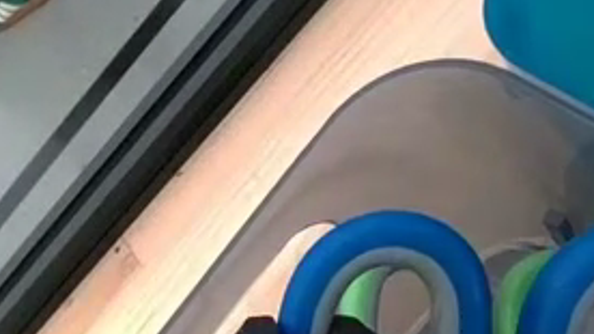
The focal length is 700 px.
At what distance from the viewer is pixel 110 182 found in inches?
10.00

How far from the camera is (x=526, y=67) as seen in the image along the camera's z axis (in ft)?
0.533

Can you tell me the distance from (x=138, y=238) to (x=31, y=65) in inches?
68.55

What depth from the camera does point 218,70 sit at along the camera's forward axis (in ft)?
0.813

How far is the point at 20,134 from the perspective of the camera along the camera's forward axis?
175.8cm

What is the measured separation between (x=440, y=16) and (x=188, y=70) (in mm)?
88

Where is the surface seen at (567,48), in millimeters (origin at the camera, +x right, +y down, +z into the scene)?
(63, -28, 173)

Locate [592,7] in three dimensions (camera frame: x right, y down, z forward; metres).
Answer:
(0.068, -0.037, 0.172)

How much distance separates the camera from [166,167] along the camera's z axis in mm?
257

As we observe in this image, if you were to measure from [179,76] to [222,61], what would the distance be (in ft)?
0.059

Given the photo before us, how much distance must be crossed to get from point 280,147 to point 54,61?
169.0cm

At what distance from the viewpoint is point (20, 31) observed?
6.315 feet

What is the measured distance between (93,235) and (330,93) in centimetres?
10.3

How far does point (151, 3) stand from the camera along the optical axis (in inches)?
65.92

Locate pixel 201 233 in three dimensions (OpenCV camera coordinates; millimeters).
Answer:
(-35, 24, 248)

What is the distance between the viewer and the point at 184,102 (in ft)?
0.815

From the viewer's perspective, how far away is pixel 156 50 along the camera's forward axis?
5.260ft

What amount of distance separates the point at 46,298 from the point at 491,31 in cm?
19.7
